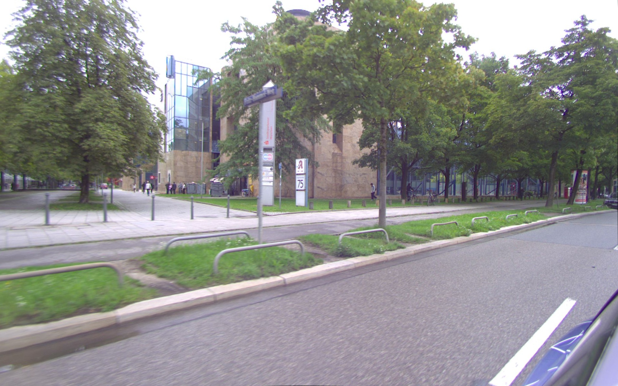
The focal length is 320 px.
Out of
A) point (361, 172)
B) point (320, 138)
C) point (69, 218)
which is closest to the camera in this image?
point (69, 218)

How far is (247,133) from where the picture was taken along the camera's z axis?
80.2ft

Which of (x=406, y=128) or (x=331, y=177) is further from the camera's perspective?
(x=331, y=177)

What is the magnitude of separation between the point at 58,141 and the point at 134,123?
11.3 feet

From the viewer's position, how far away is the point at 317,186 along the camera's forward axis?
3423 centimetres

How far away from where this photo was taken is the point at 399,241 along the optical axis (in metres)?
7.80

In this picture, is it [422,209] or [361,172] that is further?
[361,172]

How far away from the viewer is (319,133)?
1107 inches

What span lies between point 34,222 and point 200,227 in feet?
16.7

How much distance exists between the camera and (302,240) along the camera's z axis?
27.2 feet

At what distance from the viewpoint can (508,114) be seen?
23.5 meters

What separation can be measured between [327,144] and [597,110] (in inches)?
859

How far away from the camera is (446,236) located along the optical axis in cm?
938

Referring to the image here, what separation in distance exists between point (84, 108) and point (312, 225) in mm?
12065

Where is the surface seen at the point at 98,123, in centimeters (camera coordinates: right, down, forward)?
(-991, -303, 1536)

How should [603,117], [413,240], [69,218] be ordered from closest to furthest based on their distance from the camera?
[413,240] → [69,218] → [603,117]

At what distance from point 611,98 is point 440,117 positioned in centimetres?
990

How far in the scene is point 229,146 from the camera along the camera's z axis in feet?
80.0

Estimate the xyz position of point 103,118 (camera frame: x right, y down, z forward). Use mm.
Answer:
(-9897, -3359, 15720)

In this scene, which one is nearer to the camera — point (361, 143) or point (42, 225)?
point (42, 225)

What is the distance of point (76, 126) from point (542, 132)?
33.4 m

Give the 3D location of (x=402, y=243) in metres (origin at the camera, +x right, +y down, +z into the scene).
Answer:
(2.60, 1.38, 8.47)

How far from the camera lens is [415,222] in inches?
499
